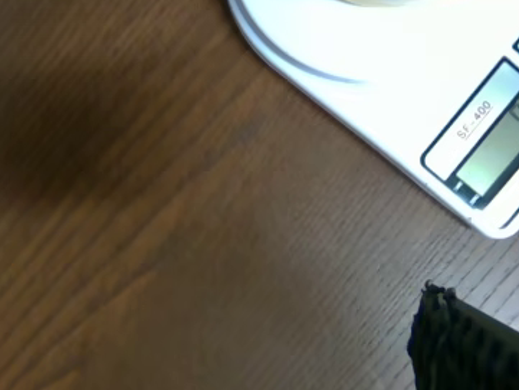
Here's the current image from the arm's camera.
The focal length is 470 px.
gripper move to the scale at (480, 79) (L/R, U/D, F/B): 142 mm to the right, then 3 mm up, then 155 mm forward
